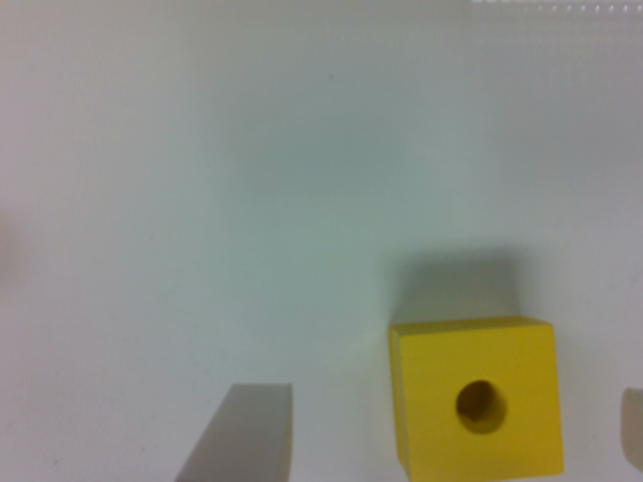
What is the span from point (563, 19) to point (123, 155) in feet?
0.56

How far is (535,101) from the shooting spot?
0.23m

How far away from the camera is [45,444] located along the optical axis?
0.23 metres

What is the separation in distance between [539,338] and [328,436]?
0.08 meters

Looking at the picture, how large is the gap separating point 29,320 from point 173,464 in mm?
75

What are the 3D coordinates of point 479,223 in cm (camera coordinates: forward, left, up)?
(23.1, -5.9, 0.6)

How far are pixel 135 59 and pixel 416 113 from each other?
0.11 meters

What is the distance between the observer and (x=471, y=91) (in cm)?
23.2

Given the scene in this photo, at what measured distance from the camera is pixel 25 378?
8.96 inches

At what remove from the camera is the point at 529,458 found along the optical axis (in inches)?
7.88

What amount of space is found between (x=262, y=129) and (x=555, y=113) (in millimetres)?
110

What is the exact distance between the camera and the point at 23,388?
0.747 feet

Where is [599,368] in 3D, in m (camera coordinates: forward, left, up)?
(0.231, -0.103, -0.048)

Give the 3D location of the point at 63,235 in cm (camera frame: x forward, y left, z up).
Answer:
(22.9, 9.6, 0.1)

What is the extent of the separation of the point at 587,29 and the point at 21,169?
0.713ft

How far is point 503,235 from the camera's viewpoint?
0.758 feet

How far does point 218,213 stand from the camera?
23.0cm

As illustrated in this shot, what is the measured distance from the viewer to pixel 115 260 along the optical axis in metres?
0.23
